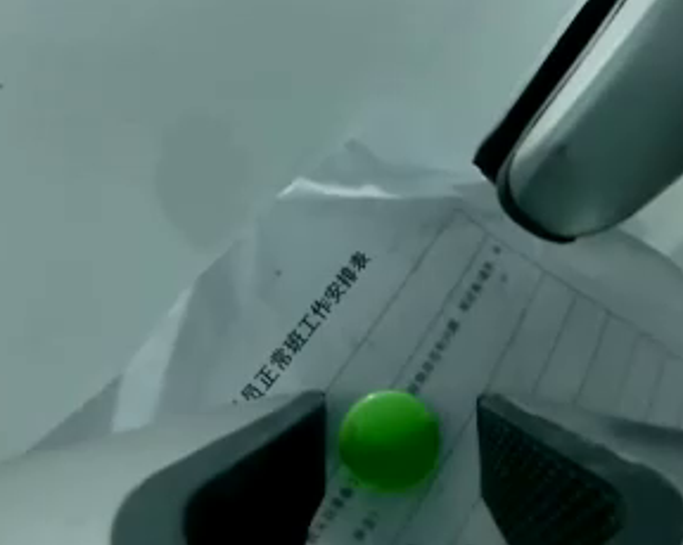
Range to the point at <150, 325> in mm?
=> Roughly 113 millimeters from the viewpoint.
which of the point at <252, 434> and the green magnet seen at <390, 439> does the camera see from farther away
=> I think the green magnet seen at <390, 439>.
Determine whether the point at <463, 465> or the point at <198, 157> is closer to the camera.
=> The closer one is the point at <463, 465>.
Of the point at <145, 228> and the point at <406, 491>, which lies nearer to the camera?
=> The point at <406, 491> is closer to the camera.
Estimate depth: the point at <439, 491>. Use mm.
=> Roughly 99 millimeters from the viewpoint.
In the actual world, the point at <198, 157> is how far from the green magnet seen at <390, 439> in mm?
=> Roughly 123 millimeters.
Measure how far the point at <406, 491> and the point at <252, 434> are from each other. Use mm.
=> About 57 millimeters.
